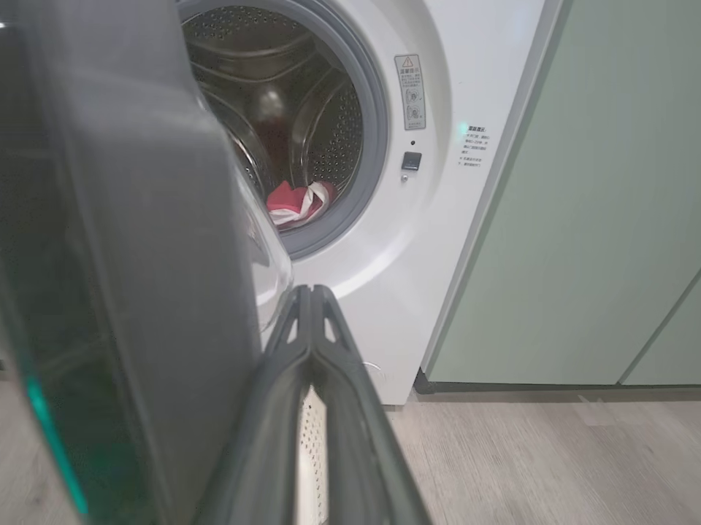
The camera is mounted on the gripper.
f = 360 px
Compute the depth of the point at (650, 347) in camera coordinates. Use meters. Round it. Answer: 0.73 m
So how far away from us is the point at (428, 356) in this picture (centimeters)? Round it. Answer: 68 cm
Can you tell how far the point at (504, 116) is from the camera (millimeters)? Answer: 440 mm
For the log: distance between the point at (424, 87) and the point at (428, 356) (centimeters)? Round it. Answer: 46 cm
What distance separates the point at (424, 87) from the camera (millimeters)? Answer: 432 mm
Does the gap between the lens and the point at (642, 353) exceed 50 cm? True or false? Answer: True
